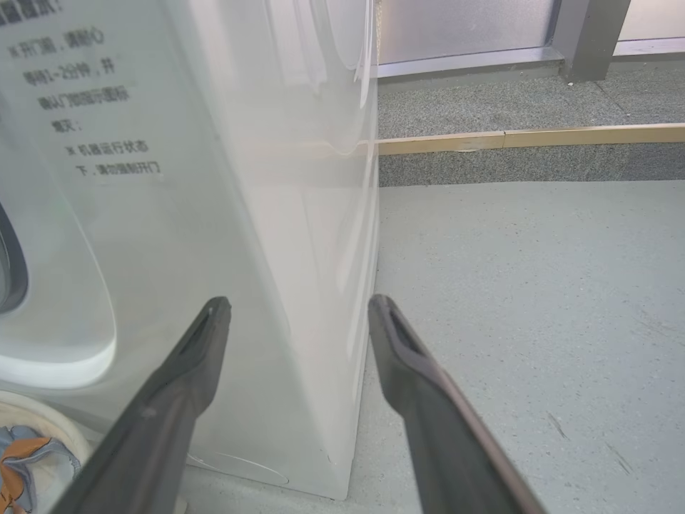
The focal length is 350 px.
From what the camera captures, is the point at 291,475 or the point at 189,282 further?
the point at 291,475

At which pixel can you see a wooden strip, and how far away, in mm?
(557,135), 656 mm

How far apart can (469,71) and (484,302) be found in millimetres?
555

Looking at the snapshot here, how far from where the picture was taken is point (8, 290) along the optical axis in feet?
0.617

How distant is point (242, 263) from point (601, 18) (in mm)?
915

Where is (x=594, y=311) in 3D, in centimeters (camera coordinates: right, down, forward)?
(34.0, 7.4, 51.5)

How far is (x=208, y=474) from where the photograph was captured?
39.0 centimetres

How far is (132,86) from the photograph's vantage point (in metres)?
0.074

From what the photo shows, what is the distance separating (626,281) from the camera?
0.543 metres

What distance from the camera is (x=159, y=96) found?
7.5 cm

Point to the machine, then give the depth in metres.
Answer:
[165, 215], 0.100 metres

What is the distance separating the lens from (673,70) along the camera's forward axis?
0.766 m

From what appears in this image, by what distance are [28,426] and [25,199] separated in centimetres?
27.9

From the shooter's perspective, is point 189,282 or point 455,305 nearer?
point 189,282

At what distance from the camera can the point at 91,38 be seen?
0.067 meters

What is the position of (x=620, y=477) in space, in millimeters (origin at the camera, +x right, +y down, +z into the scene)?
(280, 223, 375)

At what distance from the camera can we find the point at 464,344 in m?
0.495

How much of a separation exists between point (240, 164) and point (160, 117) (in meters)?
0.022

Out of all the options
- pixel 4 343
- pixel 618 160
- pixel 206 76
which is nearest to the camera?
pixel 206 76
